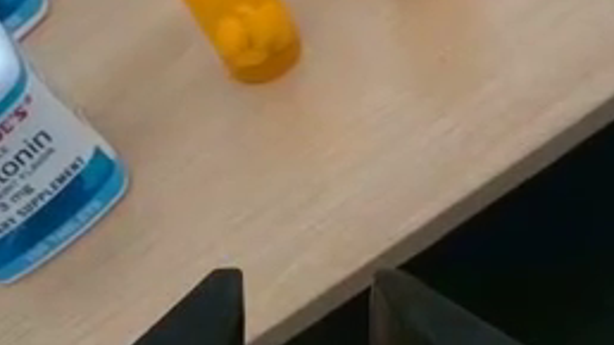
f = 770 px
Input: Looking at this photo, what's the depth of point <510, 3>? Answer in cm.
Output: about 20.5 cm
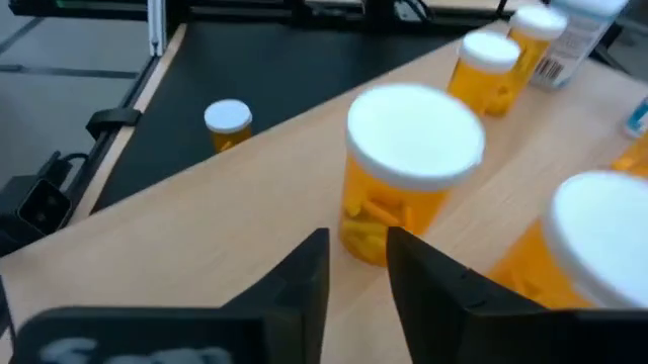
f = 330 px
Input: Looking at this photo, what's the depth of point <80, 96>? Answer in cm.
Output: about 178.0 cm
